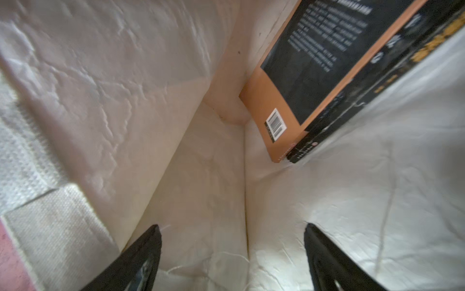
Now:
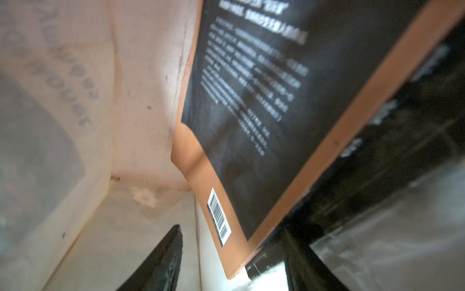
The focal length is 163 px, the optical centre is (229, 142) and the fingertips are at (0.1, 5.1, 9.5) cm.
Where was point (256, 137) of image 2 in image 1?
[326, 63]
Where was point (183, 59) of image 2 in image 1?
[276, 24]
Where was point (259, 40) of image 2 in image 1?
[343, 13]
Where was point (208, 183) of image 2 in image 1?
[271, 107]
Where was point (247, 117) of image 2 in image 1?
[322, 54]
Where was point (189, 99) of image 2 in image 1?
[273, 51]
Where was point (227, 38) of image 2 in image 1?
[320, 12]
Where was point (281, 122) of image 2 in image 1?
[345, 51]
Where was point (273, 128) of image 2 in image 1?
[339, 55]
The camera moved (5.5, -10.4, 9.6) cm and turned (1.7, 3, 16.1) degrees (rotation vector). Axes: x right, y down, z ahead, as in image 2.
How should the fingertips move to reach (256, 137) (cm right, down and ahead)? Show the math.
In image 1: (326, 63)
Lens distortion: small, but non-square pixels can throw off triangulation
Depth ≈ 9.3 cm
Right of the camera = (x - centre x) × depth / focal length = (256 - 229) × 9.3 / 163 = 1.5 cm
Down from the camera = (y - centre y) × depth / focal length = (137 - 142) × 9.3 / 163 = -0.3 cm
From the fingertips = (right, down, depth) - fingertips = (1.5, -0.3, 9.3) - (0.1, 5.1, 9.5) = (1.4, -5.4, -0.2) cm
Between the fingers? no
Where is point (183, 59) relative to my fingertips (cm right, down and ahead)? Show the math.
In image 1: (276, 24)
Lens distortion: small, but non-square pixels can throw off triangulation
Depth ≈ 16.3 cm
Right of the camera ≈ -4.6 cm
Down from the camera ≈ -7.7 cm
From the fingertips = (right, down, depth) - fingertips = (-4.6, -7.7, 16.3) - (0.1, 5.1, 9.5) = (-4.7, -12.8, 6.8) cm
Between the fingers? no
